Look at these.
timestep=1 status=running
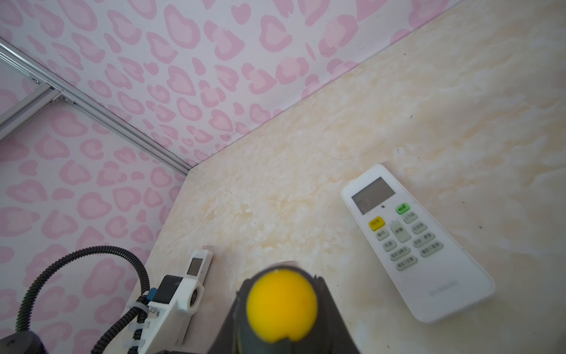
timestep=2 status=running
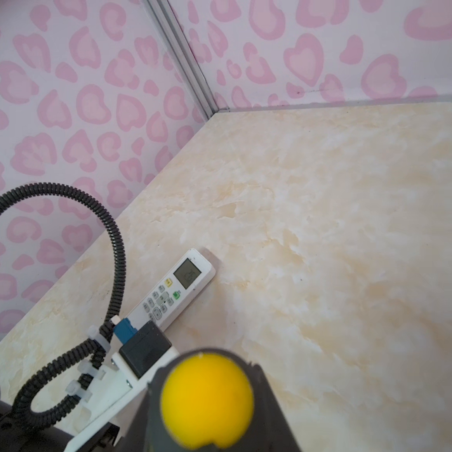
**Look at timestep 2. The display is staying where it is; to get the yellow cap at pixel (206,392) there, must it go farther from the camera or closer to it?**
farther

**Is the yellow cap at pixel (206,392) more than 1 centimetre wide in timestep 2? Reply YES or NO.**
YES

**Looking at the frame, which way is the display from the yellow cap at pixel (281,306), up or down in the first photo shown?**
up

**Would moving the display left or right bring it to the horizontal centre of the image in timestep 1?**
left

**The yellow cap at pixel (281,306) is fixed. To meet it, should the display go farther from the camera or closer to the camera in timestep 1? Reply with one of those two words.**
closer

